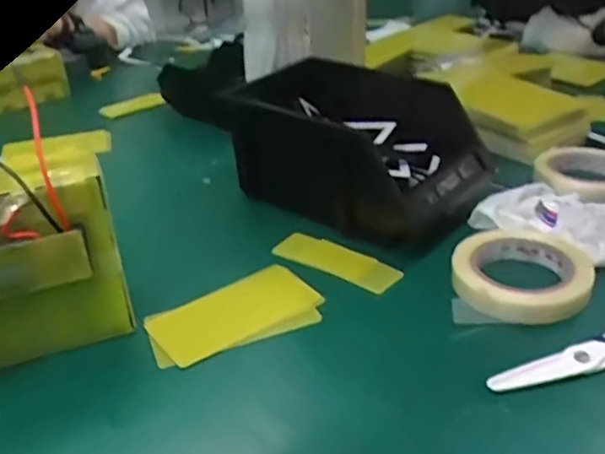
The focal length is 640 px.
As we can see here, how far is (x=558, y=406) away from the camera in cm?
43.1

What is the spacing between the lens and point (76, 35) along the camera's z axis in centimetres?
110.7

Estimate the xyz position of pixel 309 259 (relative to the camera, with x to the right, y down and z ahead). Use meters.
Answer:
(0.006, 0.031, 0.606)

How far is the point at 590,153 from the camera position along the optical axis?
0.767m

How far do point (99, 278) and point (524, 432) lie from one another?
12.95 inches

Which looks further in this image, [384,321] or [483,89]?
[483,89]

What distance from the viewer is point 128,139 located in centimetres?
103.7

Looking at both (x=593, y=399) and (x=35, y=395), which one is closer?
(x=593, y=399)

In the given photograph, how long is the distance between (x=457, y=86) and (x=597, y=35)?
0.859ft

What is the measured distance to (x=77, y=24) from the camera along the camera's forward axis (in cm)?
112.0

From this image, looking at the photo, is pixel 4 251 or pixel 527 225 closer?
pixel 4 251

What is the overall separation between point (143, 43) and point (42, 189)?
2.913 feet

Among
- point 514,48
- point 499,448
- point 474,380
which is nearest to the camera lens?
point 499,448

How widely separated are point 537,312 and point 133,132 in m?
0.717

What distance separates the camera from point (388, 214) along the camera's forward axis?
58.9 cm

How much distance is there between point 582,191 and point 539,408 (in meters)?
0.306

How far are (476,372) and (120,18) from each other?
0.995m

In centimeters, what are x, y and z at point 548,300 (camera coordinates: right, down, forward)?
(19.7, 5.9, 51.3)

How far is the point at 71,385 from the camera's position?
19.30 inches

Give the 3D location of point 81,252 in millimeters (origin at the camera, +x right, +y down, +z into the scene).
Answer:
(-159, 19, 461)

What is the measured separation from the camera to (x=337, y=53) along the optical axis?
2.556 ft

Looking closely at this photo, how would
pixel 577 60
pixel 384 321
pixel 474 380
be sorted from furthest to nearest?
pixel 577 60
pixel 384 321
pixel 474 380

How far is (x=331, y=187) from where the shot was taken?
60.6cm
